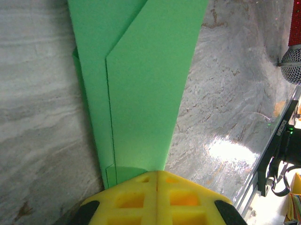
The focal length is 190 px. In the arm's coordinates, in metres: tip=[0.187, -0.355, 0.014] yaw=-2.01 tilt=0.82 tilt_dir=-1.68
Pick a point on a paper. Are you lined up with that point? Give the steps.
Paper: at (141, 93)
Where the gripper would land, going straight down: (151, 179)
Offset right in the picture ≈ -0.011 m
Offset up in the picture ≈ 0.045 m
Picture right, in the arm's axes = (cos(yaw), sin(yaw)) = (cos(-2.01), sin(-2.01)) = (-0.425, -0.905)
Picture up, in the arm's axes = (-sin(yaw), cos(yaw)) = (0.905, -0.425)
Move = offset right · picture right + offset up · picture up = -0.011 · (-0.425, -0.905) + 0.045 · (0.905, -0.425) = (0.045, -0.009) m
New position = tip + move = (0.187, -0.355) + (0.045, -0.009) = (0.232, -0.364) m
Distance to move = √(0.045² + (-0.009)²) = 0.046 m
Lined up (within 0.02 m)? 0.046 ≥ 0.02, so no
